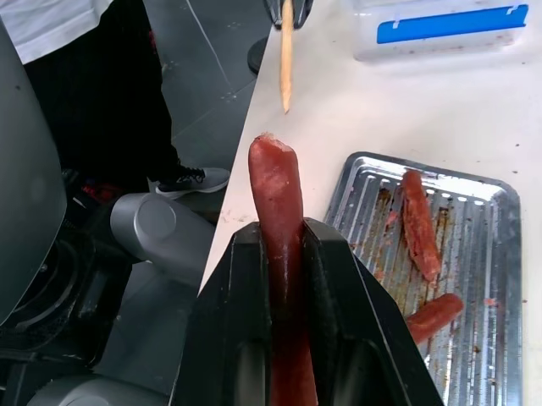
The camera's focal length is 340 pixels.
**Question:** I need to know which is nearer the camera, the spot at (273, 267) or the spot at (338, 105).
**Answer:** spot at (273, 267)

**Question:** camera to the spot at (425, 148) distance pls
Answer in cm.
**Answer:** 31.7

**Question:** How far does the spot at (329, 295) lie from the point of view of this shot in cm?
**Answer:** 6.3

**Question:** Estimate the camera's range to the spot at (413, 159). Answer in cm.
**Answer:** 31.0

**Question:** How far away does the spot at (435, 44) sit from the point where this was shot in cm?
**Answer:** 38.1

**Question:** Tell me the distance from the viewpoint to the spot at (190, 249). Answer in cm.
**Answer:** 46.9

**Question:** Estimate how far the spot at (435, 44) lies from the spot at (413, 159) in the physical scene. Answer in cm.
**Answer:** 16.9

